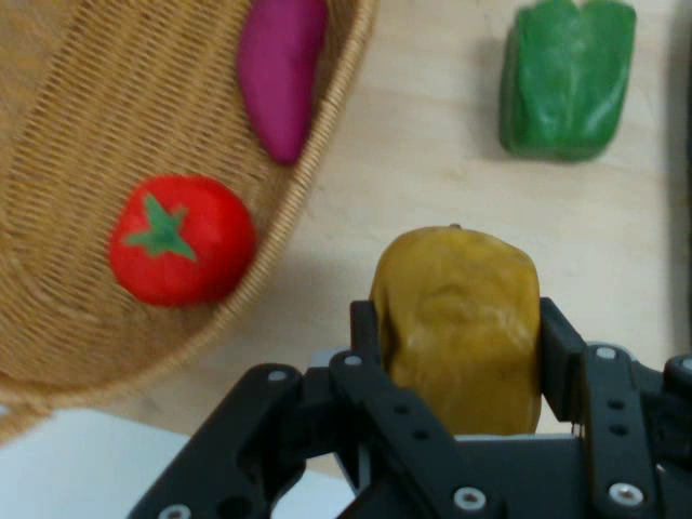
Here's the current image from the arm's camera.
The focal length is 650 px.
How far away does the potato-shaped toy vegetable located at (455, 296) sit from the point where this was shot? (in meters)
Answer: Its depth is about 0.176 m.
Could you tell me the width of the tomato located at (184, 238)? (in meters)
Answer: Looks like 0.076 m.
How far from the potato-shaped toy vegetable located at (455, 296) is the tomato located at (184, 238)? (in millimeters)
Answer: Roughly 198 mm in a straight line.
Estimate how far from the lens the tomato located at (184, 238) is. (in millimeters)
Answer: 337 mm.
